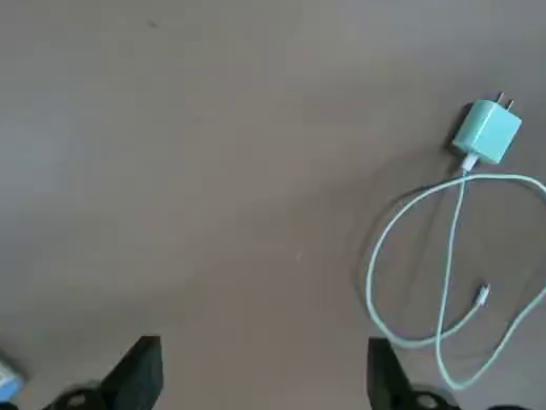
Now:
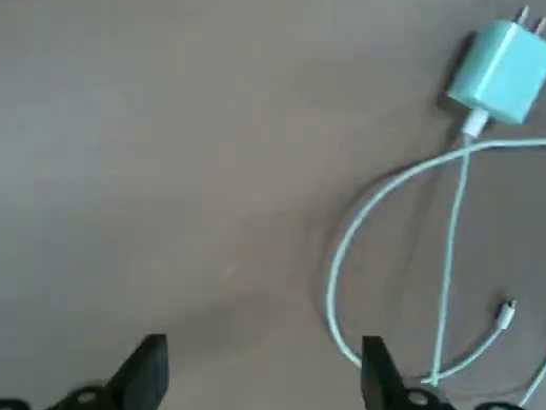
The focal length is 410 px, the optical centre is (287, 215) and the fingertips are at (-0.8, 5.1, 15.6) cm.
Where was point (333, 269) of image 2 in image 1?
[371, 259]
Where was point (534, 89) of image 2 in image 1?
[507, 143]
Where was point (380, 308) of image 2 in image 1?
[400, 289]
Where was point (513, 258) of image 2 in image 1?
[489, 254]
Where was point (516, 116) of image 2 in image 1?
[495, 159]
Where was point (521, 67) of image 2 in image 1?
[498, 129]
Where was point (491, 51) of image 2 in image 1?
[480, 118]
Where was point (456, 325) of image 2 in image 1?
[451, 301]
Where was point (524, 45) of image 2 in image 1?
[500, 116]
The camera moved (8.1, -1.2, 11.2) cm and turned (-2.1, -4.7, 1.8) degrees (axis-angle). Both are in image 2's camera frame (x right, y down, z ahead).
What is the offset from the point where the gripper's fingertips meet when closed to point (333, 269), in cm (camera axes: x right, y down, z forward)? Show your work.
Same point in image 1: (371, 259)
Lens distortion: small
Without the rotation = (371, 259) rotated by (2.1, 4.7, -1.8) degrees = (408, 241)
Shift in x = 408 - 333 = 75 px
Pixels from centre = 408 - 287 = 121 px
Depth = (focal length * move right - pixels from centre * move ahead) / shift = (410 * 8.1 - 121 * 11.2) / 75 = (3321 - 1355.2) / 75 = 1965.8 / 75 = 26.2 cm
Right of the camera = (x - centre x) * depth / focal length = (333 - 287) * 26.2 / 410 = 2.9 cm
Down from the camera = (y - centre y) * depth / focal length = (269 - 215) * 26.2 / 410 = 3.5 cm
From the fingertips = (right, down, depth) - fingertips = (2.9, 3.5, 26.2) - (-0.8, 5.1, 15.6) = (3.7, -1.6, 10.6) cm
If I closed now, would that point be between the fingertips? no
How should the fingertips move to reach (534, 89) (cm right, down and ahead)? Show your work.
Same point in image 1: (507, 143)
Lens distortion: small
Without the rotation = (507, 143) rotated by (2.1, 4.7, -1.8) degrees = (552, 116)
Shift in y = 116 - 89 = 27 px
Pixels from centre = 116 - 215 = -99 px
Depth = (focal length * move down - pixels from centre * move ahead) / shift = (410 * (-1.2) - (-99) * 11.2) / 27 = (-492 - (-1108.8)) / 27 = 616.8 / 27 = 22.8 cm
Right of the camera ~ 13.9 cm
Down from the camera ~ -7.2 cm
From the fingertips = (right, down, depth) - fingertips = (13.9, -7.2, 22.8) - (-0.8, 5.1, 15.6) = (14.7, -12.3, 7.2) cm
If I closed now, would that point be between the fingertips? no
